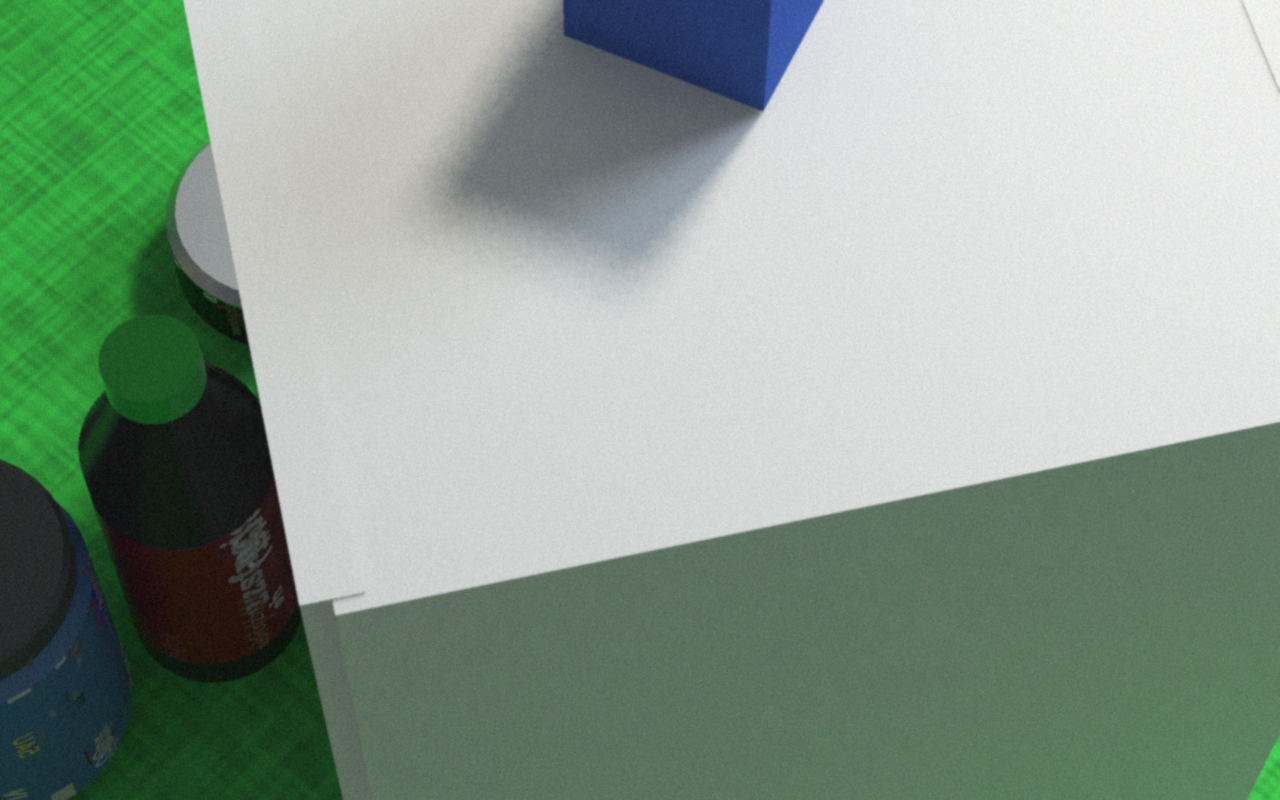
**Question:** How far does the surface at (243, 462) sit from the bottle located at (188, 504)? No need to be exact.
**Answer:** 2 centimetres.

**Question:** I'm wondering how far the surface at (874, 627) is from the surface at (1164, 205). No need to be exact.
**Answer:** 11 centimetres.

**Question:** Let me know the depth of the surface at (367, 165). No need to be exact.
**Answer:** 63 centimetres.

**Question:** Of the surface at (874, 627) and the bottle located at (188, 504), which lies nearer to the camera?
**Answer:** The surface at (874, 627).

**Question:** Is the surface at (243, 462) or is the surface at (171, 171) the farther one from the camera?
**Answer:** The surface at (171, 171).

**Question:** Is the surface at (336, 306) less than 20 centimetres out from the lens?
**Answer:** Nope.

